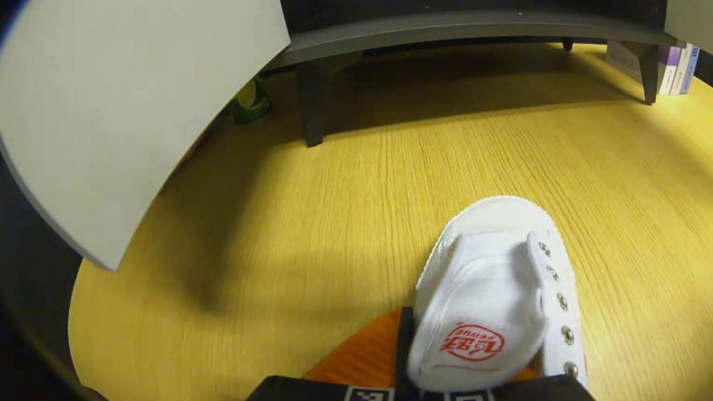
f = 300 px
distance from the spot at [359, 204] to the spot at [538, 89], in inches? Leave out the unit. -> 11.7
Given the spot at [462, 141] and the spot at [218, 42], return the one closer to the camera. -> spot at [218, 42]
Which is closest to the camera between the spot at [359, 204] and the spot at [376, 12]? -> spot at [359, 204]
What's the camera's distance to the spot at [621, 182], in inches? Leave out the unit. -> 7.4
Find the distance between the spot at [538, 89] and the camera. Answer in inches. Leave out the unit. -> 12.5
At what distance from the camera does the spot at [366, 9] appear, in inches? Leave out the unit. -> 12.7
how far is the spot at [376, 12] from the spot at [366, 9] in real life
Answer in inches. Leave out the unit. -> 1.8
